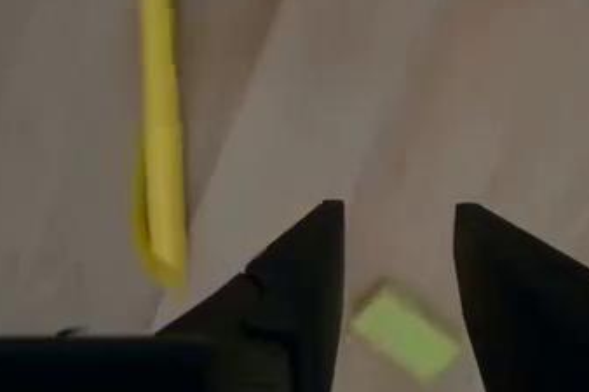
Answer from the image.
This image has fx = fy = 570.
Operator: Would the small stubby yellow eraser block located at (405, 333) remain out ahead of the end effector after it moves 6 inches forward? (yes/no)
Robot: no
